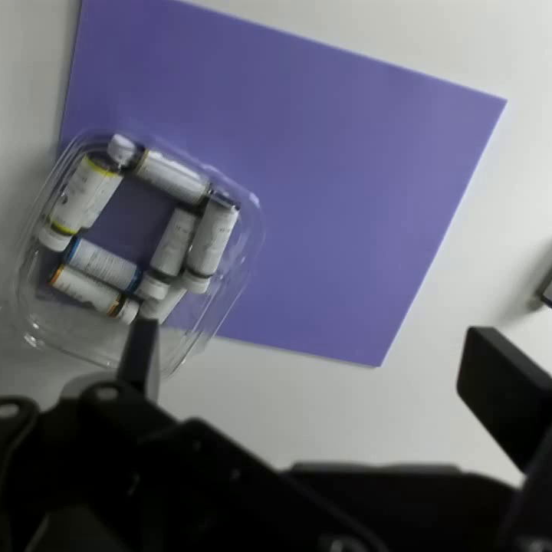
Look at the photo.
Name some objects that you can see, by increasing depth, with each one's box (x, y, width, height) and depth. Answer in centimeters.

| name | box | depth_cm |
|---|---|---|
| small white labeled vial | [37, 153, 86, 98] | 39.1 |
| small white labeled vial | [81, 135, 55, 94] | 40.7 |
| small white labeled vial | [110, 134, 100, 71] | 41.6 |
| small white labeled vial | [182, 192, 57, 102] | 41.8 |
| small white labeled vial | [137, 208, 62, 93] | 43.5 |
| small white labeled vial | [64, 235, 78, 58] | 44.6 |
| purple sheet | [61, 0, 444, 366] | 44.9 |
| clear plastic container | [2, 131, 262, 245] | 45.7 |
| small white labeled vial | [49, 264, 91, 60] | 46.0 |

